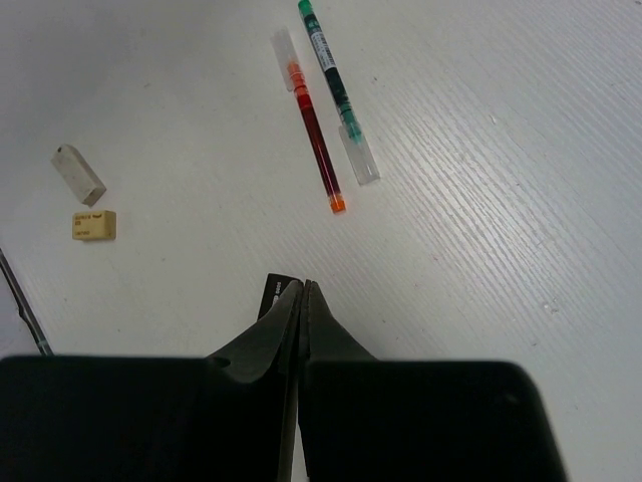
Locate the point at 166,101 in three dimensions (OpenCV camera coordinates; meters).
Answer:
(-0.126, -0.117, 0.315)

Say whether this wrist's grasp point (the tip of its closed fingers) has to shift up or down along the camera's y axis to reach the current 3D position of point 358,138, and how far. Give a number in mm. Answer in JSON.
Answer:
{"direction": "up", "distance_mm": 90}

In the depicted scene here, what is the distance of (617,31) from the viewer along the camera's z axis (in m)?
0.23

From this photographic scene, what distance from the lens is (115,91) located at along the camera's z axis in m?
0.33

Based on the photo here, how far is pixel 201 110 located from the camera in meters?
0.31

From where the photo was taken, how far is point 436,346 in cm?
24.9

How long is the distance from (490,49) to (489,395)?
0.906ft

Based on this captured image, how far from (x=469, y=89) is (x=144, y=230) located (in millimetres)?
261

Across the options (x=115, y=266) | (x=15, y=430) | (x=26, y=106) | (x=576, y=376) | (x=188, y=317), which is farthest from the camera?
(x=26, y=106)

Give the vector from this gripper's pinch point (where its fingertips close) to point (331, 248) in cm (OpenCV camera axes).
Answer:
(1.3, -1.6, 12.2)

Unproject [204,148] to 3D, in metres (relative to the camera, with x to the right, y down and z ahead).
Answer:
(-0.091, -0.077, 0.303)

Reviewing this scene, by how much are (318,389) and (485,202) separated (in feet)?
0.79

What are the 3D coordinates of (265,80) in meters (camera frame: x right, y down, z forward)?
(-0.042, -0.124, 0.293)

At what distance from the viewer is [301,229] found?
0.28 meters

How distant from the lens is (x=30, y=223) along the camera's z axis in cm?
34.7

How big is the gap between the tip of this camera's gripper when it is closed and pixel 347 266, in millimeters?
121

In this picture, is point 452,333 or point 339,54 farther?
point 339,54

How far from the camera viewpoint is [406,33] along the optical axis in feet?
0.87

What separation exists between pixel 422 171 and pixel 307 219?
0.277 ft

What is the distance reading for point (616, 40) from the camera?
0.762 ft

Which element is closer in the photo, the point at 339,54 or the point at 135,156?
the point at 339,54

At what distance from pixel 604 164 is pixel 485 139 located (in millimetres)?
69

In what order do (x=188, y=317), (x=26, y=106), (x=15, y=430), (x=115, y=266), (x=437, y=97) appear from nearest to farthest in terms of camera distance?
(x=15, y=430) → (x=437, y=97) → (x=188, y=317) → (x=115, y=266) → (x=26, y=106)

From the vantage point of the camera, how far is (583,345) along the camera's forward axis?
22.7cm

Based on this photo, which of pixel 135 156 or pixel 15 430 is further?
pixel 135 156

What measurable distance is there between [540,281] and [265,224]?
184mm

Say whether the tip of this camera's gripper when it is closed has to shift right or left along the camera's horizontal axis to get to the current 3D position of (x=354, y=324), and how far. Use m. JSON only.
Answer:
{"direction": "right", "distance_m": 0.029}
